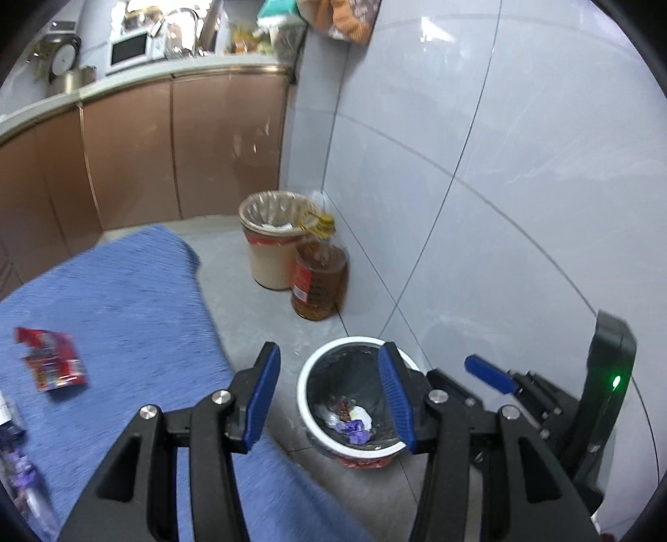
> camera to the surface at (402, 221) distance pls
50.0cm
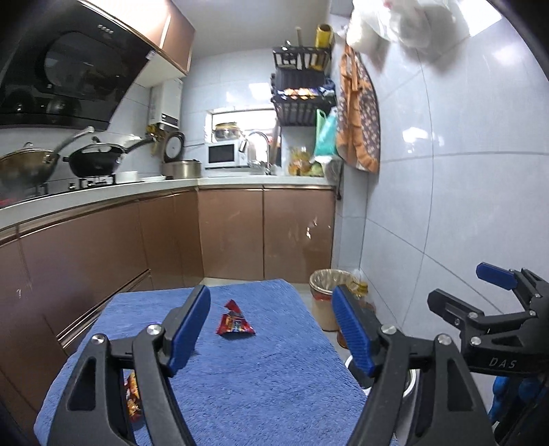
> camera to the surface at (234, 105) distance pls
170.5cm
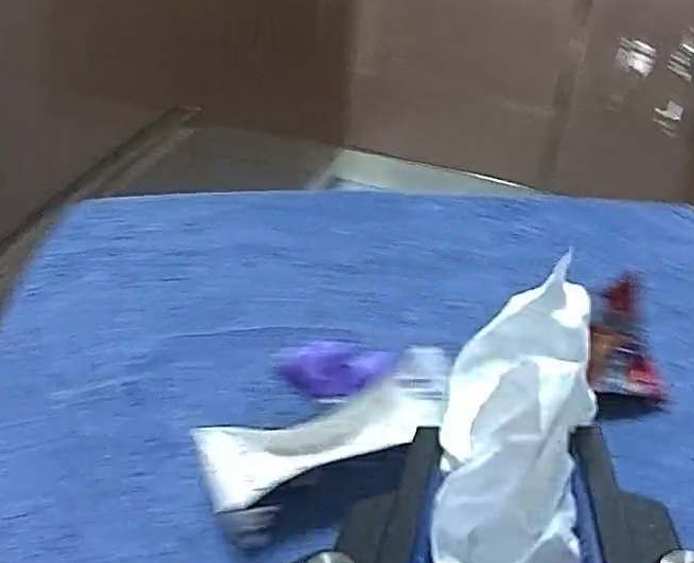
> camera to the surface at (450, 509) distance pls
8.8cm
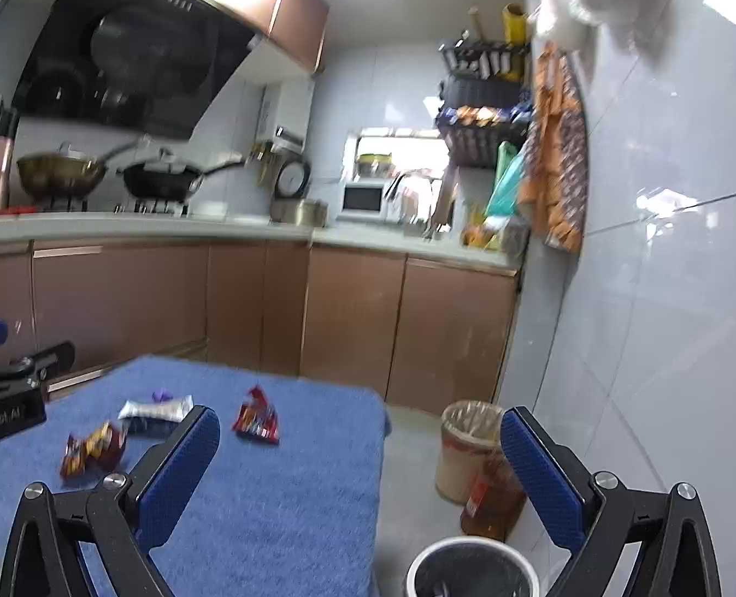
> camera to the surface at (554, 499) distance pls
6.7cm
